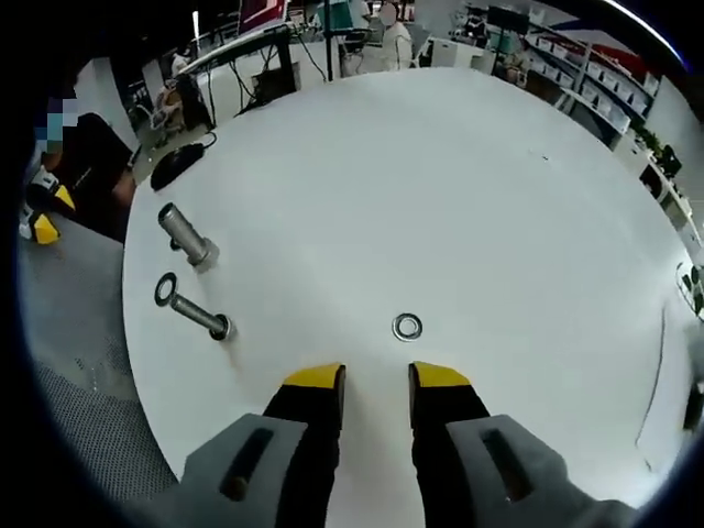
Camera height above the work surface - 5.7 inches
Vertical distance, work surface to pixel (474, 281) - 0.0 inches
